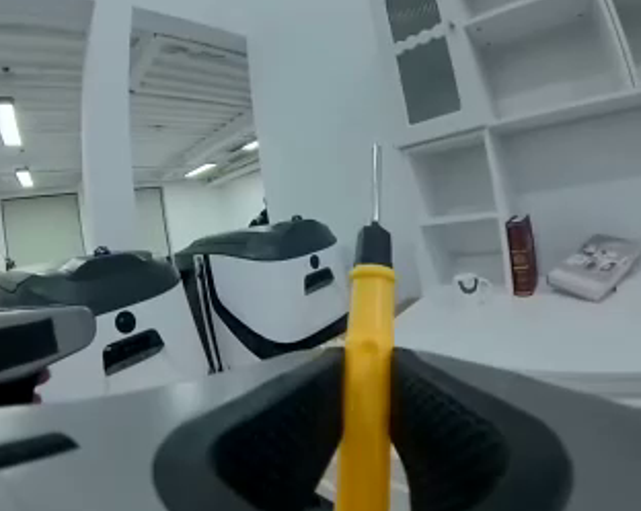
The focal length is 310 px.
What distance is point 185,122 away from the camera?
12.906 ft

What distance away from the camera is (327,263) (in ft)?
4.134

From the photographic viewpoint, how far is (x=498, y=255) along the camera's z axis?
39.99 inches

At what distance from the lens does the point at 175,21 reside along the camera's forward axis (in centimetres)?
151.0

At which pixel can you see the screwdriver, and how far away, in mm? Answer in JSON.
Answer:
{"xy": [362, 392], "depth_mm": 111}

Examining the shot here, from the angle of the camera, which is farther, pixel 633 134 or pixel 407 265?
pixel 407 265

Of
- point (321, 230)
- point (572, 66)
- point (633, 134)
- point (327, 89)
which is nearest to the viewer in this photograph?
point (633, 134)

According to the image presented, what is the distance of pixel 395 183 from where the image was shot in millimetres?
1276

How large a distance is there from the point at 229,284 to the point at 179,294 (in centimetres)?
23.0

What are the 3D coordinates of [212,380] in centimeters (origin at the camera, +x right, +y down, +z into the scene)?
(-3.1, 3.6, 8.8)

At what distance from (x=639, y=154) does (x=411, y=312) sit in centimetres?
87.4

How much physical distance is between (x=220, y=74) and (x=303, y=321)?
278.8cm

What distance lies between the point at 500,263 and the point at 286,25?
1727mm

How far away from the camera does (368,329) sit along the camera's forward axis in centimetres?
11.6

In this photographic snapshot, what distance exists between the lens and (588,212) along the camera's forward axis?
2.531 feet

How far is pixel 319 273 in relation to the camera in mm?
1218

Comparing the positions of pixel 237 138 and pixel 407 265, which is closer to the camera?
pixel 407 265

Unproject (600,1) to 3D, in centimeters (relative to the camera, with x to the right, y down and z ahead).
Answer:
(69.2, -61.3, 41.3)
